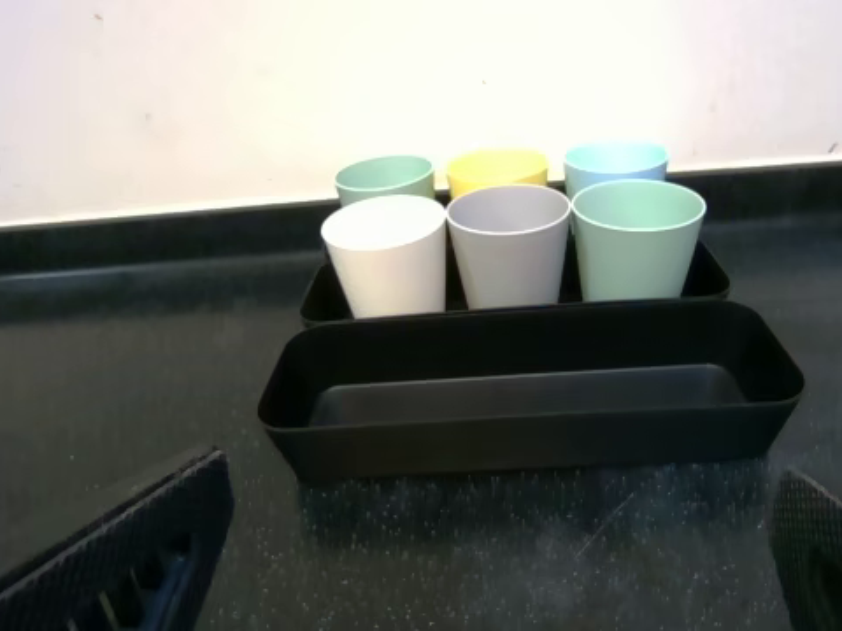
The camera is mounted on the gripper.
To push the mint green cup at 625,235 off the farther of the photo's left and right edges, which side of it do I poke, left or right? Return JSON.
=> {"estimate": "right"}
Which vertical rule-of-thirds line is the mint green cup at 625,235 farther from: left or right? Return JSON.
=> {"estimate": "left"}
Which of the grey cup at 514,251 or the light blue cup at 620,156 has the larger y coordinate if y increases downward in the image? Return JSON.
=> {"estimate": "the grey cup"}
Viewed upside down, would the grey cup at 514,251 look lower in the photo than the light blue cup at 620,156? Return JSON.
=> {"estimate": "no"}
